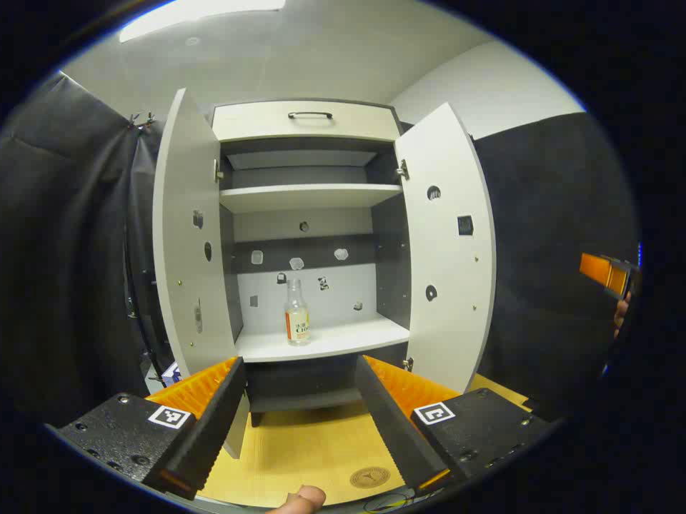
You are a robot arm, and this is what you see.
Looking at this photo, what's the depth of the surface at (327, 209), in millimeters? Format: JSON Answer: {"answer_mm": 774}
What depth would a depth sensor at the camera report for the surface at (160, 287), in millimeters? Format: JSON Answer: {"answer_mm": 190}
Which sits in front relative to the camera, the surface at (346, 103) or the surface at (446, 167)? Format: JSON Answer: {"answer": "surface at (446, 167)"}
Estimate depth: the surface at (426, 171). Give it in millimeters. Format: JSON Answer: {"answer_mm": 449}
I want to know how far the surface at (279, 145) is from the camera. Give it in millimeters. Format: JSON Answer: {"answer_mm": 523}
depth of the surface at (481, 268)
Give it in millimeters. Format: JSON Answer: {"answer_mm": 335}
